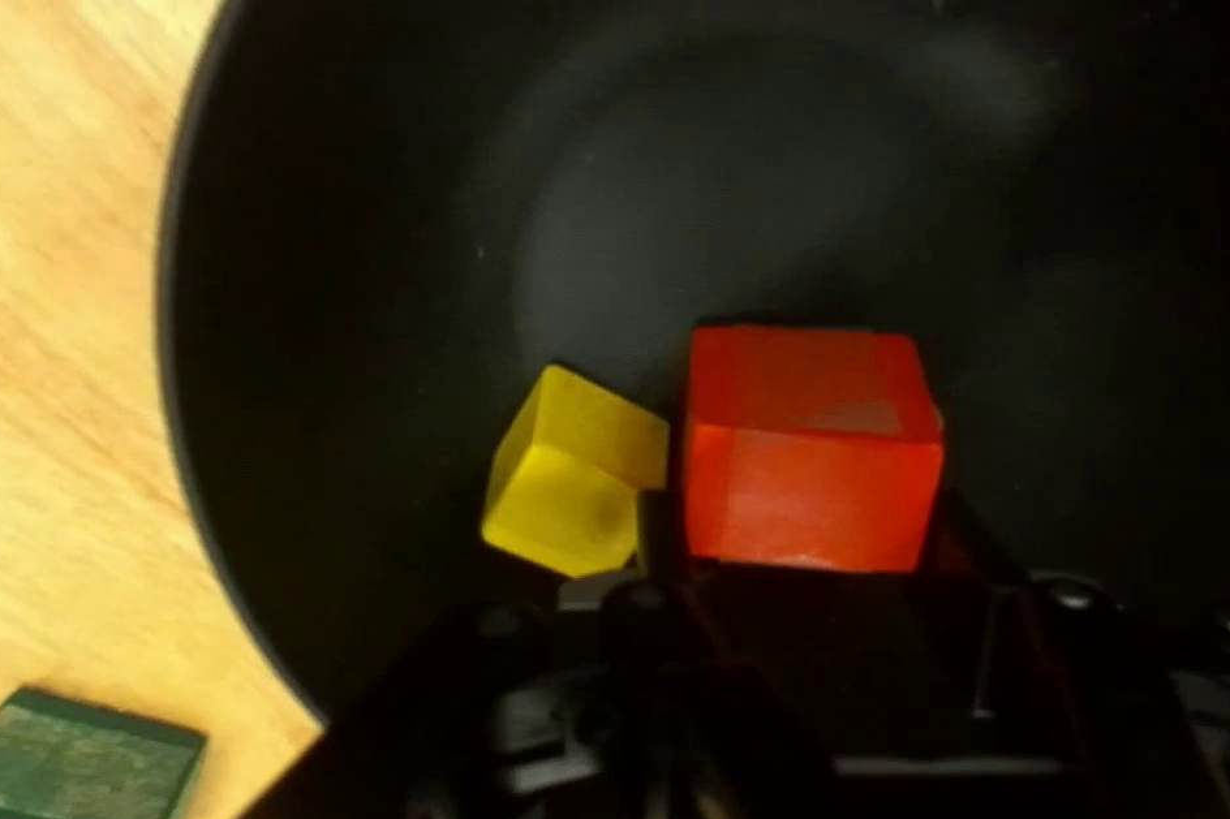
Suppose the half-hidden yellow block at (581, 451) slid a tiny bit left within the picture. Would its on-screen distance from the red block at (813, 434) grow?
yes
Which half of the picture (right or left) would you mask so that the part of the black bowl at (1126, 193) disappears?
right
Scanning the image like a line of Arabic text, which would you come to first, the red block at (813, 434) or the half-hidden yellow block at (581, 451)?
the red block
